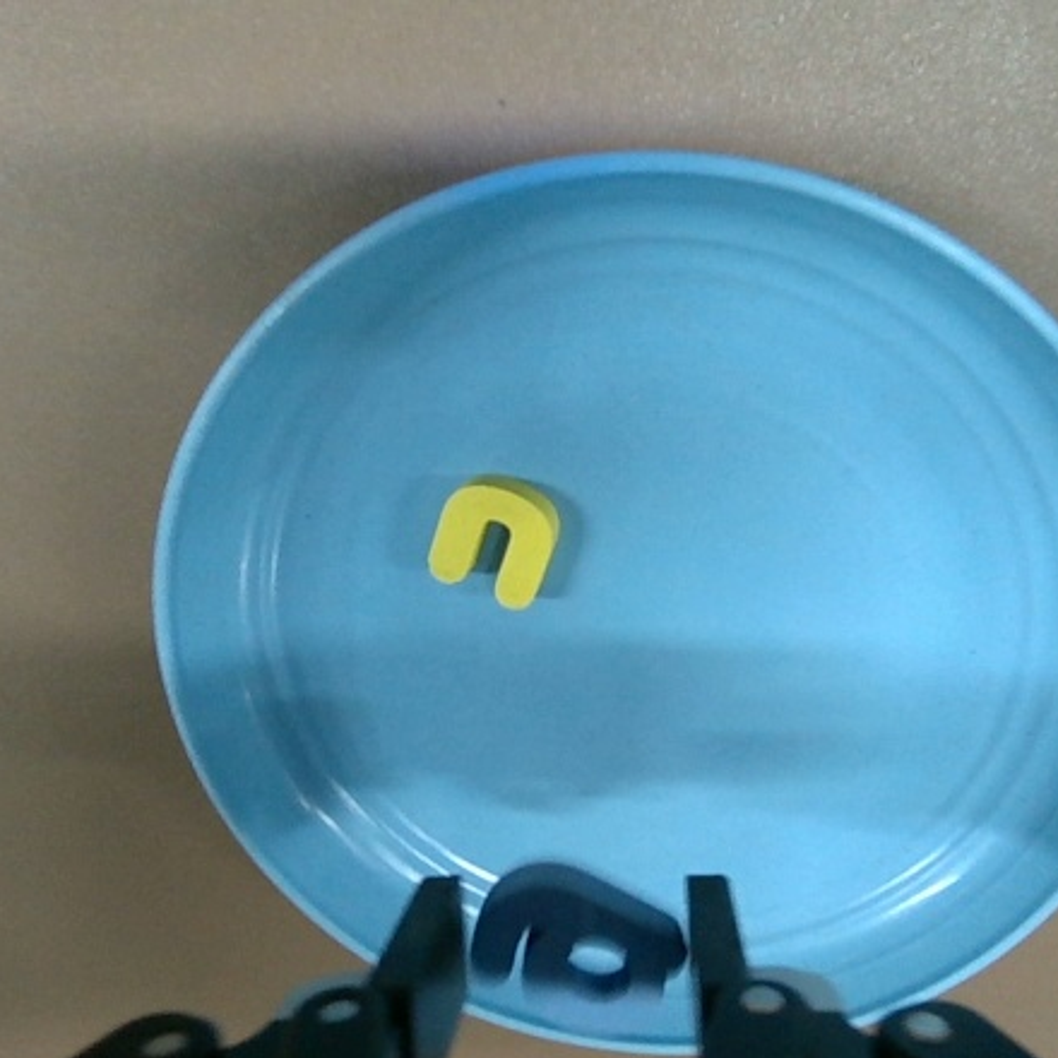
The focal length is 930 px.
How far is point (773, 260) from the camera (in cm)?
16.3
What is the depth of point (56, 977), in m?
0.264
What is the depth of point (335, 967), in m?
0.254
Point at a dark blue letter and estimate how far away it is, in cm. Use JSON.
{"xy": [571, 941], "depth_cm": 17.7}
